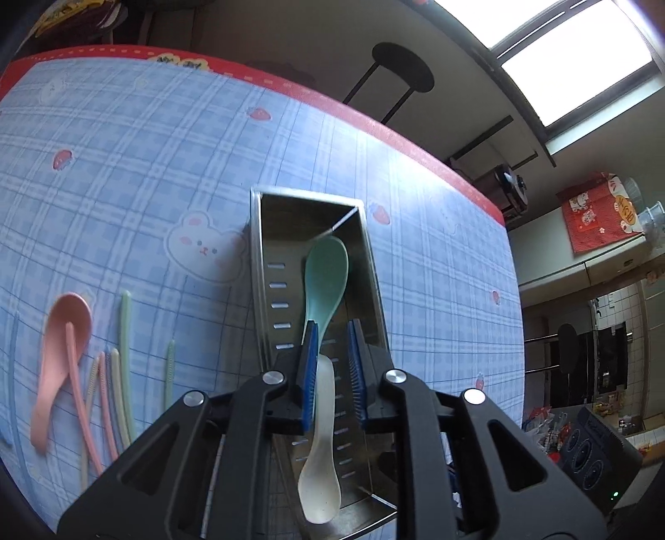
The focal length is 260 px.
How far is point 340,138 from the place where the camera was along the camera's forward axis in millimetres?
295

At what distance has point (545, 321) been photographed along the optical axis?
5.816 ft

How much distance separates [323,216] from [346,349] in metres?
0.113

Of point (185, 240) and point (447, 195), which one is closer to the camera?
point (185, 240)

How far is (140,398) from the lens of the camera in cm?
12.0

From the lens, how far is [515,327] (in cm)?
38.9

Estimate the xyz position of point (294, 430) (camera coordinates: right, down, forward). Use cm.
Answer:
(-1.1, 4.7, 6.2)

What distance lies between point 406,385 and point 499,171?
1.285 metres

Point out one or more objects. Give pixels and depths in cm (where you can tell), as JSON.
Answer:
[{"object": "pink spoon", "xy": [57, 353]}, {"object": "white spoon", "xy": [320, 469]}, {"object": "green spoon", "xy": [326, 273], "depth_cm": 20.2}, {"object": "black stool", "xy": [405, 64], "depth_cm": 63.8}, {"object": "long steel utensil tray", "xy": [260, 266], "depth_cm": 15.4}]

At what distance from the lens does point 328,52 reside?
0.734 meters

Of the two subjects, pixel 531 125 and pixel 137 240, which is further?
pixel 531 125

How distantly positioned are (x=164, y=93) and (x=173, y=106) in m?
0.031

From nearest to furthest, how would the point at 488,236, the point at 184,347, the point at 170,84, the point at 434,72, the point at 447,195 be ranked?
the point at 184,347
the point at 170,84
the point at 447,195
the point at 488,236
the point at 434,72

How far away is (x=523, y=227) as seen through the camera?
1.444 metres

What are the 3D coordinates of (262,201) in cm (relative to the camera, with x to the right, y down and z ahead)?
(-5.0, -4.7, 17.6)

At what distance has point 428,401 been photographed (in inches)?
2.54

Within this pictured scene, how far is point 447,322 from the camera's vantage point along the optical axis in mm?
287

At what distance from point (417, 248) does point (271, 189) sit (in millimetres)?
195
